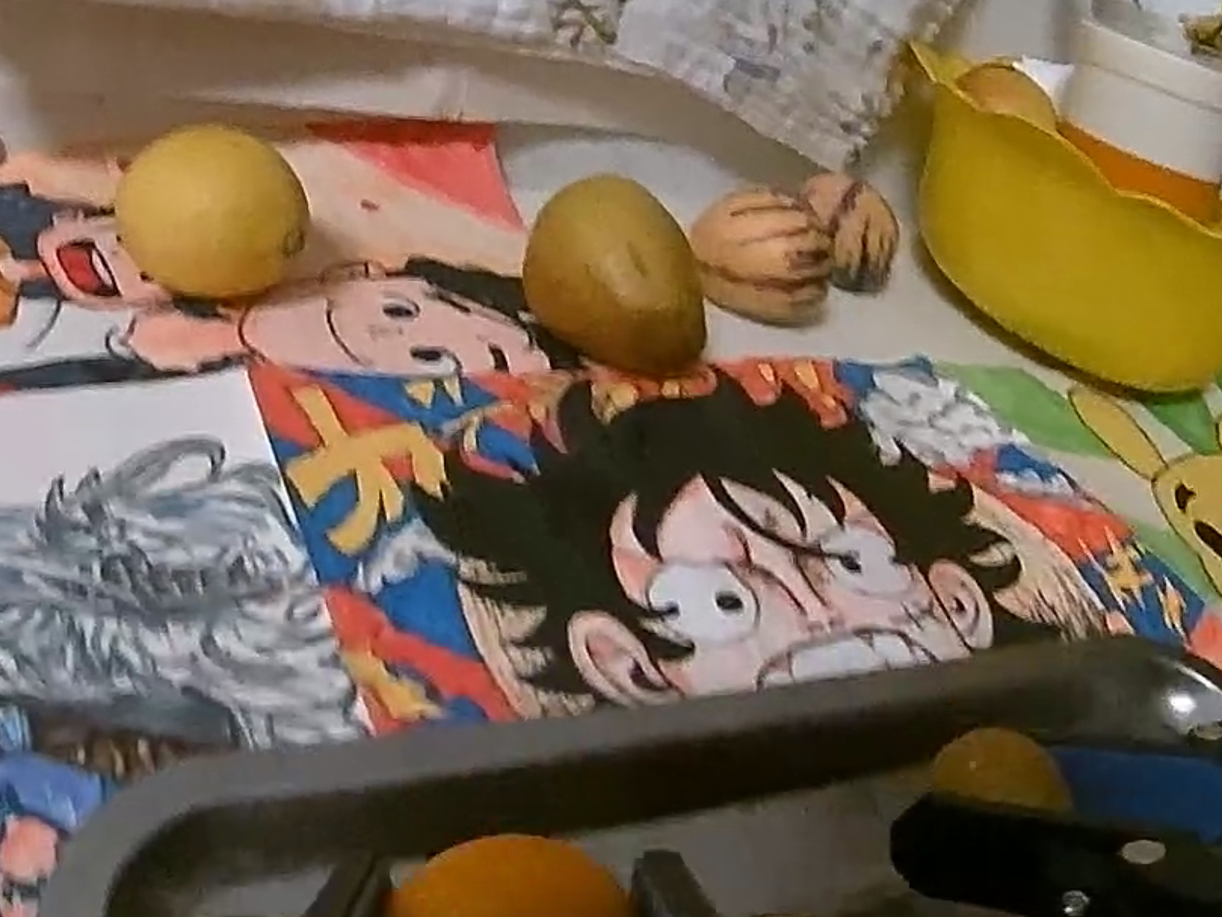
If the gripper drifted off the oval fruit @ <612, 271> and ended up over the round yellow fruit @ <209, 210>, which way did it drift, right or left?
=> left
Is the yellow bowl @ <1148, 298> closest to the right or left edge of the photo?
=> right
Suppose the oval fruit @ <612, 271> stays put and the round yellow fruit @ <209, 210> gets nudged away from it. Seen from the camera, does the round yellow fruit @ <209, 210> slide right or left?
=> left
